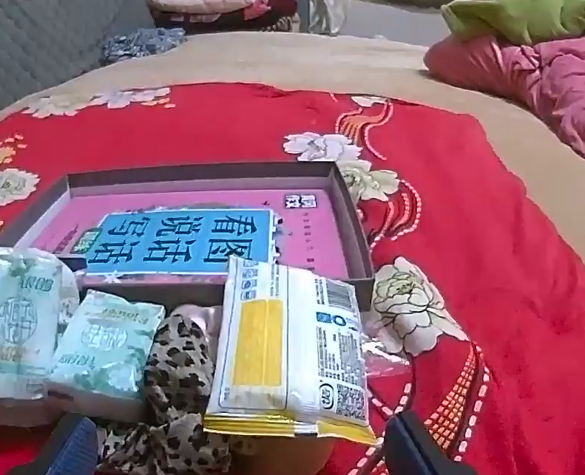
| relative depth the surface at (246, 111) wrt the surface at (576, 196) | 139 millimeters |
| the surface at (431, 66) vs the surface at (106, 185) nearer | The surface at (106, 185) |
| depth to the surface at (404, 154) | 574 millimeters |
